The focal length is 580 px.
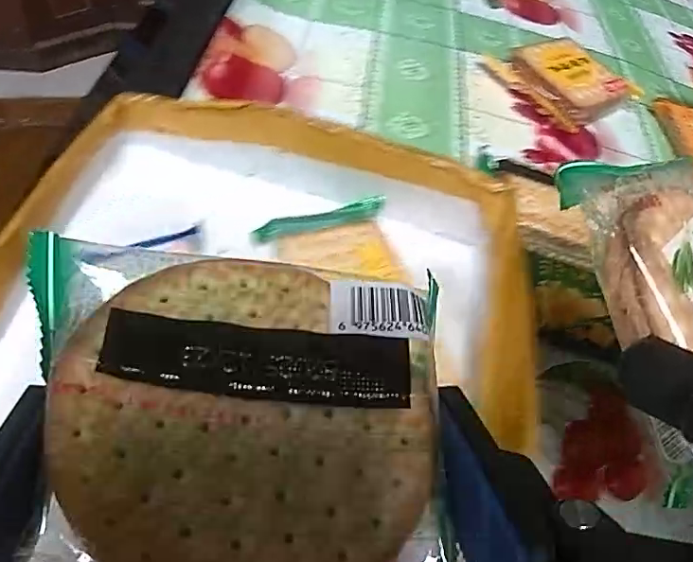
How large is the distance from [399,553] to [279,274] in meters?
0.06

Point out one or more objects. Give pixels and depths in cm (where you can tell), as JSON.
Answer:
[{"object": "round biscuit pack", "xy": [239, 446], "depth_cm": 9.4}, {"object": "yellow-labelled pack", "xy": [565, 81], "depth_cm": 34.0}, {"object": "green fruit-print tablecloth", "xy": [423, 29], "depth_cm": 37.9}, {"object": "blue-edged packet", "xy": [168, 242]}, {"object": "green-edged cracker packet", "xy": [328, 242], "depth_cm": 22.7}]

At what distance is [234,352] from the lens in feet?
0.34

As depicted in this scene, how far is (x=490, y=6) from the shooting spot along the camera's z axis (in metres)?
0.42

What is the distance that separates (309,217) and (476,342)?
0.09 metres

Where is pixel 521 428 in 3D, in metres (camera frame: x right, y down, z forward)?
(0.057, 0.047, 0.177)

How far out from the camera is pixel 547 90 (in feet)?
1.11

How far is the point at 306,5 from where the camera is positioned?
373 millimetres

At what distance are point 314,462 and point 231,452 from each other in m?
0.01

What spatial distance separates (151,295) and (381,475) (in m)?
0.05

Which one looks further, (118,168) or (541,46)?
(541,46)

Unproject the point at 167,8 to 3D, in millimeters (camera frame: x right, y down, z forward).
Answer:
(-117, -185, 350)

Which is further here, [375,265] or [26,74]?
[26,74]

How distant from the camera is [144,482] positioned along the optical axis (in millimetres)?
87

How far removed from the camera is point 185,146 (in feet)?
0.82

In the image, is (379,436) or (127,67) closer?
(379,436)

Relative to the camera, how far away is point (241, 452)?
0.09m

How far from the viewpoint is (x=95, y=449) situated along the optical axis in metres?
0.09
